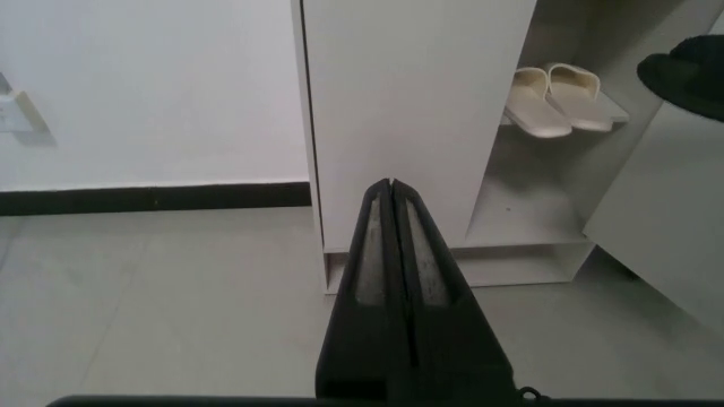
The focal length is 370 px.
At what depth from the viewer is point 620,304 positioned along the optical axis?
74.4cm

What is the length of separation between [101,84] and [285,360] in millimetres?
608

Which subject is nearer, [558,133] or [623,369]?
[558,133]

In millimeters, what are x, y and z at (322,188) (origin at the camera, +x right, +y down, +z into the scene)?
(-54, -29, 523)

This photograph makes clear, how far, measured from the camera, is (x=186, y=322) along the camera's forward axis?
69.7 centimetres

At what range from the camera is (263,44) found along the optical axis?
656mm

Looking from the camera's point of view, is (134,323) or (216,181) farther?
(216,181)

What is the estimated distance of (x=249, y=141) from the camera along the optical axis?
31.04 inches

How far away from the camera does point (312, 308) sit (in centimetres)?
72.2

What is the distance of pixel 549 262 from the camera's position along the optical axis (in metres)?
0.780

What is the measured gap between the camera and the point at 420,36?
396mm

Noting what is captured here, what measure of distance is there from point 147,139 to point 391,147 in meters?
0.562

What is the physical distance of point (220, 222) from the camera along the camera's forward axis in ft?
2.847

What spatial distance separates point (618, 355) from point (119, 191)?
1076 millimetres

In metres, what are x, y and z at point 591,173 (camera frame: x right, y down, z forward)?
(0.412, -0.063, 0.664)

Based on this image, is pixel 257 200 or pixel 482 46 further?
pixel 257 200

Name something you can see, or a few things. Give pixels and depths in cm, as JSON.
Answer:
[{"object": "bottom shelf", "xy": [526, 215], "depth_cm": 70.8}]

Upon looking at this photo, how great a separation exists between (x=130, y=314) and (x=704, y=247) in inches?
37.27
